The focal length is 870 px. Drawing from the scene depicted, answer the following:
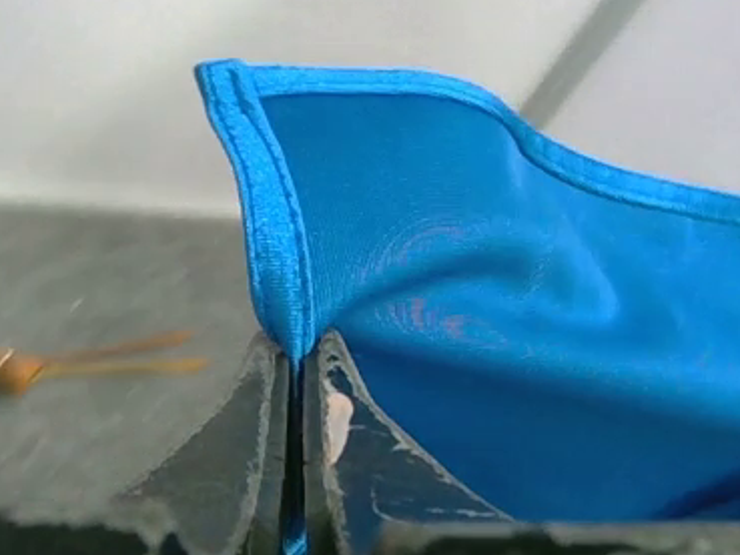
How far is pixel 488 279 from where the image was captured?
0.589ft

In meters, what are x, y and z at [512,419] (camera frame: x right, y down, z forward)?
(0.030, 0.031, 0.191)

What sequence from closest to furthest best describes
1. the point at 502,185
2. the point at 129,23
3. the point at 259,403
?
1. the point at 259,403
2. the point at 502,185
3. the point at 129,23

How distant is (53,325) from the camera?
27.79 inches

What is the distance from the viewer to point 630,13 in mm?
1011

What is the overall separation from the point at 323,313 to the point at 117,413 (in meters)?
0.580

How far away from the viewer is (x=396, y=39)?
2.996 feet

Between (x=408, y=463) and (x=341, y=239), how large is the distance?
6.7 cm

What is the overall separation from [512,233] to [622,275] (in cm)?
4.9

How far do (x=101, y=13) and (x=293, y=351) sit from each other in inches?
26.59

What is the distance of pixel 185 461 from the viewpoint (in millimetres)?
88

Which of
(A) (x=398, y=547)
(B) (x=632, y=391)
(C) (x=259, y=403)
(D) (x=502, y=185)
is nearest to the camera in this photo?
(A) (x=398, y=547)

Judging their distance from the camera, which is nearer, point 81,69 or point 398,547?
point 398,547

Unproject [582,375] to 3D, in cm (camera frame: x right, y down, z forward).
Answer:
(4.7, 2.2, 19.7)

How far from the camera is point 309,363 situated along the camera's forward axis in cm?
12.3

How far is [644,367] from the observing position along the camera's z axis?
8.37 inches

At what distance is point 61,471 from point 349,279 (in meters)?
0.534

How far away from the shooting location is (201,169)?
2.981 ft

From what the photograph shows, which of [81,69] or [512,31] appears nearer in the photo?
[81,69]

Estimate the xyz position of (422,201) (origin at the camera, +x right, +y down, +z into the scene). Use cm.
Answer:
(1.0, -1.5, 16.6)

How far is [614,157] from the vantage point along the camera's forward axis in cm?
102.5

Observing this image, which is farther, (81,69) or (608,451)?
(81,69)

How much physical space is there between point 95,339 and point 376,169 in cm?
61.3
